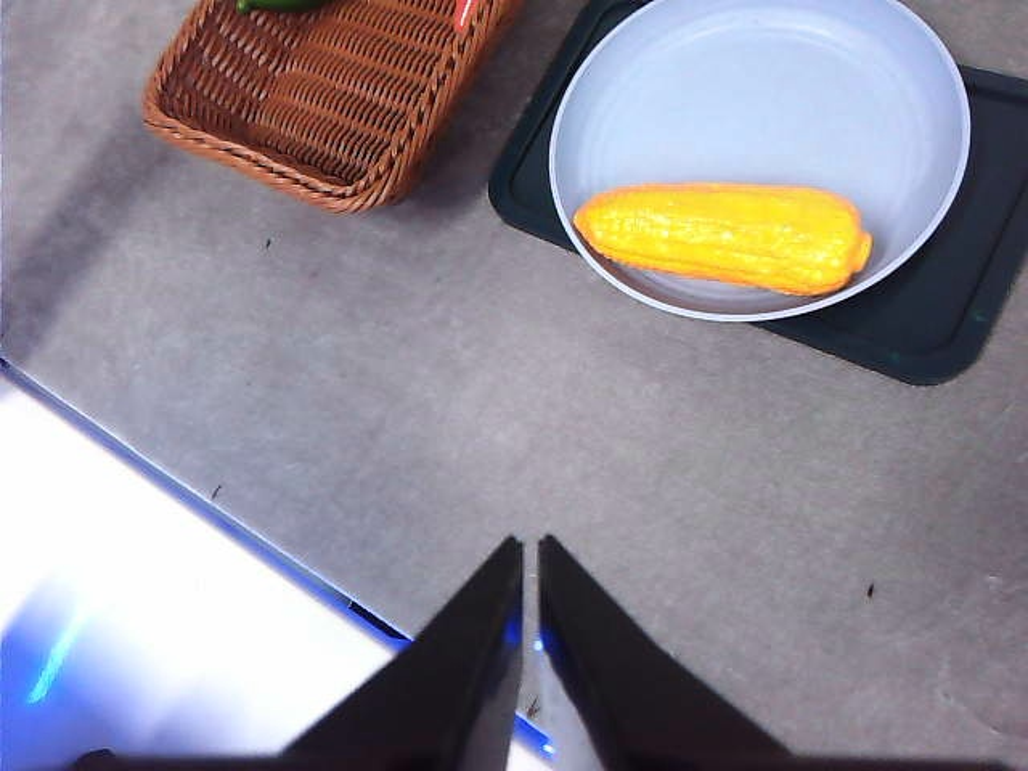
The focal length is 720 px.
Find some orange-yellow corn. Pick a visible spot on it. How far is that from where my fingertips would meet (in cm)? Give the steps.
Where the fingertips would meet: at (532, 557), depth ≈ 12.3 cm
Orange-yellow corn: at (723, 235), depth ≈ 33.0 cm
Forward = object depth - fingertip depth = 33.0 - 12.3 = 20.7 cm
Right of the fingertips ≈ 8.8 cm
Down from the fingertips ≈ -9.7 cm
Total distance = √(forward² + right² + down²) = √(20.7² + 8.8² + (-9.7)²) = 24.5 cm
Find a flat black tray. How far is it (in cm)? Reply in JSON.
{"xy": [948, 307], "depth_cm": 33.9}
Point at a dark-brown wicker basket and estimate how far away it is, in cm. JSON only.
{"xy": [320, 111], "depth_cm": 46.9}
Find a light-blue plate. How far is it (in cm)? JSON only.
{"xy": [755, 79], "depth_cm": 39.6}
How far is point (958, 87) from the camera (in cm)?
33.4
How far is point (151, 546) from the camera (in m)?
0.42
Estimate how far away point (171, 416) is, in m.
0.45
